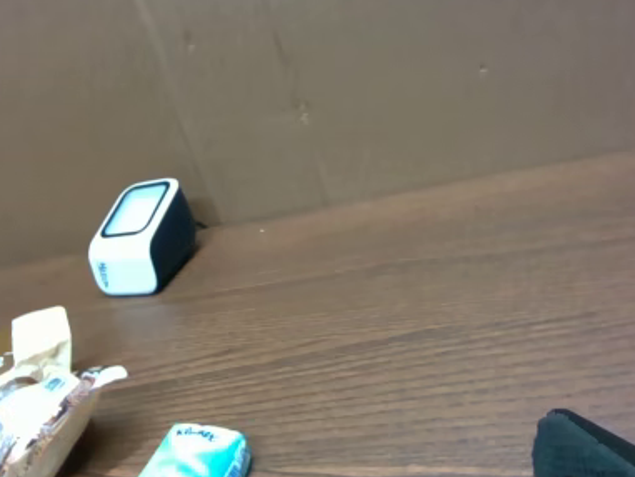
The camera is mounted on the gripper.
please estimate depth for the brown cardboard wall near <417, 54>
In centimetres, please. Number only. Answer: 55.9
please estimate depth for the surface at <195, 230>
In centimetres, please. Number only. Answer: 70.9
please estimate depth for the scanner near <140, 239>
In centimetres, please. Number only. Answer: 56.4
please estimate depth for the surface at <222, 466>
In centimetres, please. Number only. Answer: 30.9
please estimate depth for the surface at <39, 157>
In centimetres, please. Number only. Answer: 72.0
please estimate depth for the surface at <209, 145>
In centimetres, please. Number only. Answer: 65.5
